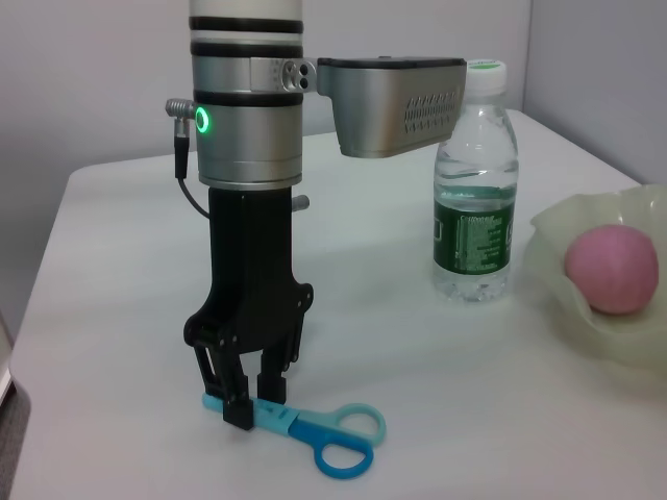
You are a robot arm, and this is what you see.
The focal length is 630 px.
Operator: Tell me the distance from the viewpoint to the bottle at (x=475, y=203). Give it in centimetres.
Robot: 45.5
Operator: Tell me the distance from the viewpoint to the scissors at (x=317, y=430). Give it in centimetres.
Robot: 38.9
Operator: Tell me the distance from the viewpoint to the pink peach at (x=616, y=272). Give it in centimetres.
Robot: 44.8
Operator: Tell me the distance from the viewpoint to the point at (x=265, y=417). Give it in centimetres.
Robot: 40.0
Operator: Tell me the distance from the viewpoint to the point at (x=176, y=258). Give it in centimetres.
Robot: 58.8
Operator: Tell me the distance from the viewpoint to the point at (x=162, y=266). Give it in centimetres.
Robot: 57.8
